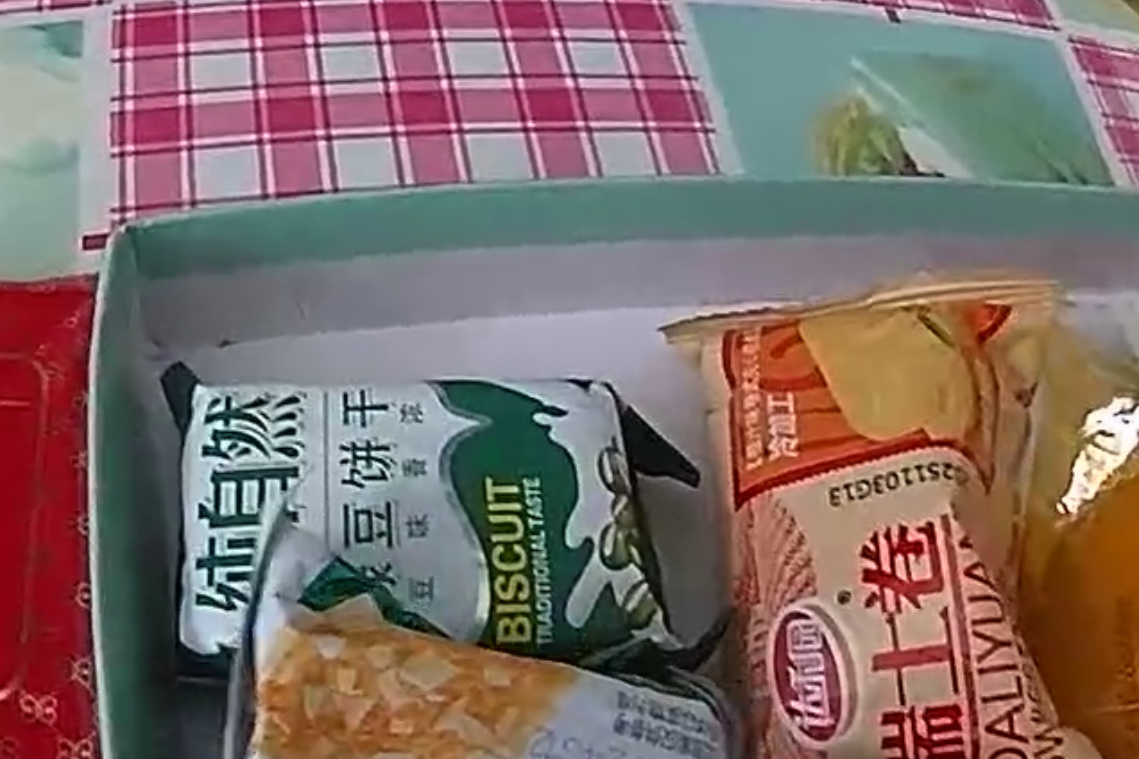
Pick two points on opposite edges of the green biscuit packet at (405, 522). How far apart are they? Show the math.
Actual size ≈ 6.1 cm
Opposite edges: (182, 520), (646, 525)
Size in pixels = √((646 − 182)² + (525 − 520)²) = 464 px
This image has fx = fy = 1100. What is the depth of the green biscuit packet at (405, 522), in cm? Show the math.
Distance = focal length × actual size / size in pixels = 1100 × 6.1 / 464 = 14.5 cm
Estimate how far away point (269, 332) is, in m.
0.178
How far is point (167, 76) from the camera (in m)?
0.202
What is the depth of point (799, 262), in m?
0.193
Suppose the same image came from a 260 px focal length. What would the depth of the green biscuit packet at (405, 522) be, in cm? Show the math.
Distance = focal length × actual size / size in pixels = 260 × 6.1 / 464 = 3.4 cm
